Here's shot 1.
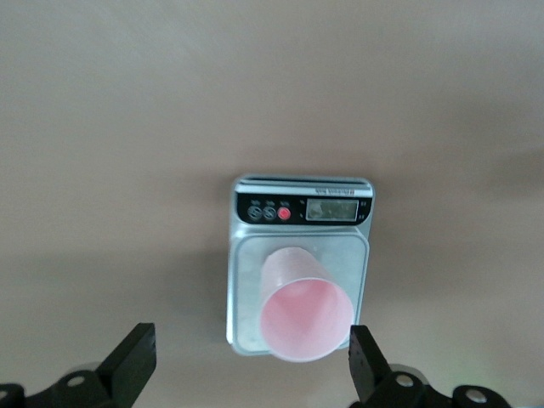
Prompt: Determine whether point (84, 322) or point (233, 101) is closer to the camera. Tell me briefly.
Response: Looks like point (233, 101).

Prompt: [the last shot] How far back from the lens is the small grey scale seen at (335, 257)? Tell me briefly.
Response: Close to 34.3cm.

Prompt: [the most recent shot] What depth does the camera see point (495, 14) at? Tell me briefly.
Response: Roughly 31.9cm.

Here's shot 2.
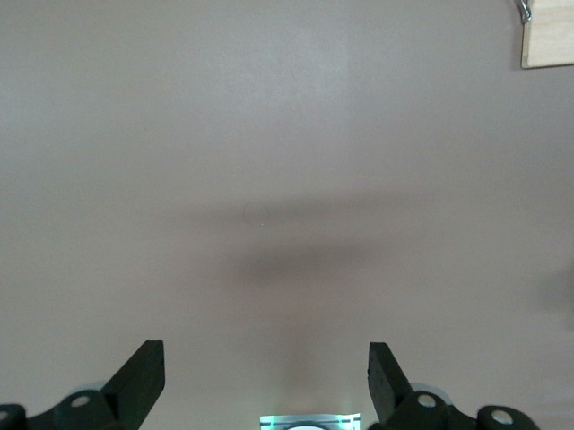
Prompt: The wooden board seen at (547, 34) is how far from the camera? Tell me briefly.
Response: Somewhere near 48.8cm.

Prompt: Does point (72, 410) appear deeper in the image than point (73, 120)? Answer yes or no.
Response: No

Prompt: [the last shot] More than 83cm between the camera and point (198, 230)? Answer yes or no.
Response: No

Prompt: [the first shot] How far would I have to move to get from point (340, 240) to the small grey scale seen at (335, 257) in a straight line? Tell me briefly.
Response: Estimated: 1.8cm.

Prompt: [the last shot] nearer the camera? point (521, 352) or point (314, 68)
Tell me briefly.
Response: Closer: point (314, 68)

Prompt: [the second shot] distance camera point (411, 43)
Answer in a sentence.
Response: Its depth is about 49.8cm.

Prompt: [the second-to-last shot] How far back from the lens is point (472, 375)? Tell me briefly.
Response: Depth: 48.1cm.

